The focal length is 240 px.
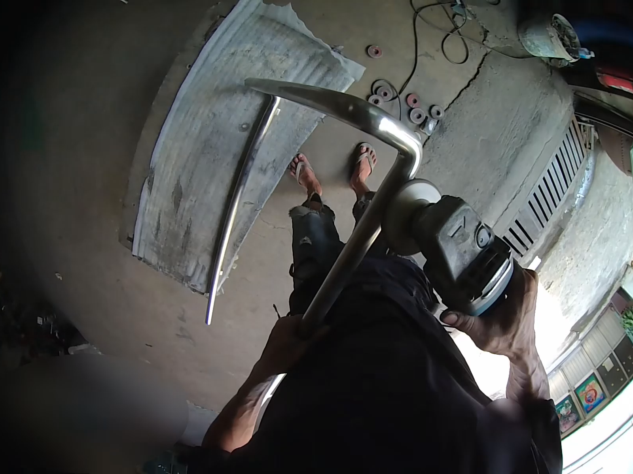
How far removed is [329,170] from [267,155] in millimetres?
702

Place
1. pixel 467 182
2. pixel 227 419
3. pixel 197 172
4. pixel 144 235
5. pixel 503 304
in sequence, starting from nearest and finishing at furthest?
pixel 503 304
pixel 227 419
pixel 197 172
pixel 144 235
pixel 467 182

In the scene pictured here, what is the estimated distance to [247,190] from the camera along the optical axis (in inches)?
24.86

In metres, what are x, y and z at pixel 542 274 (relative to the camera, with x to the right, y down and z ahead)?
(2.381, 0.356, 1.719)

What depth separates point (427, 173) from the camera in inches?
47.07

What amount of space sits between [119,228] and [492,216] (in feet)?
6.295

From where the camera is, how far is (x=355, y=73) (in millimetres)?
440

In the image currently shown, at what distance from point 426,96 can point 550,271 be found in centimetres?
237.4

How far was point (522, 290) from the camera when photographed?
0.156 m

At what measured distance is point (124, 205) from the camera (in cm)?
64.6

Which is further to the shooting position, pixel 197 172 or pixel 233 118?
pixel 197 172

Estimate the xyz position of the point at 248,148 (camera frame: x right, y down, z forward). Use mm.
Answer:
(-173, -224, 567)

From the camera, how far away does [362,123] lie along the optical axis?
18.0cm

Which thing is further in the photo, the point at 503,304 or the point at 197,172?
the point at 197,172

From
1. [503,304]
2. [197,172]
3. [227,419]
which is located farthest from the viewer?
[197,172]

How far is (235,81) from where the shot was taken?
1.608 feet

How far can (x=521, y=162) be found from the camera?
3.434 ft

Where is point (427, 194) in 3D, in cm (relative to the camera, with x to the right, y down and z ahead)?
(10.2, -4.1, 20.7)

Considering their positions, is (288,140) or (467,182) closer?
(288,140)

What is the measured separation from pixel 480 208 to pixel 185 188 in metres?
1.464

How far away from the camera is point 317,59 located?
0.469 metres

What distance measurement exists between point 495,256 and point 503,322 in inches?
2.69

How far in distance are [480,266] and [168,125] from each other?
0.735 metres
